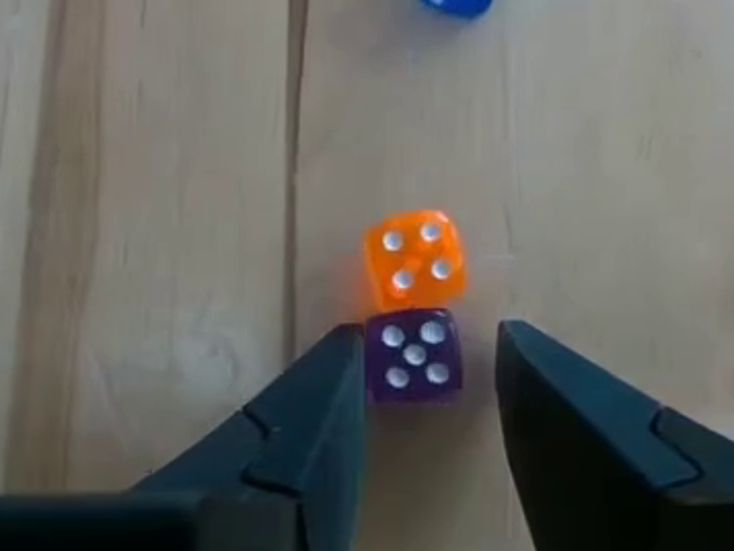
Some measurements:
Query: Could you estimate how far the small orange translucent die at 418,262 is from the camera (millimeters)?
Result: Its depth is about 102 mm.
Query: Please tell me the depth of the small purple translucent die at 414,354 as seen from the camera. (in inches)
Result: It's 4.0 in away.
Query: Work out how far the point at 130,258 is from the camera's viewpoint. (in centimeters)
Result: About 11.4 cm from the camera.
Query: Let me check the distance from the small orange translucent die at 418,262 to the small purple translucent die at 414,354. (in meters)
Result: I'd say 0.014 m.
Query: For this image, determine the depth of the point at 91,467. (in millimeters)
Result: Around 108 mm.
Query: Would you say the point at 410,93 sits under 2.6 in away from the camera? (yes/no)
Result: no
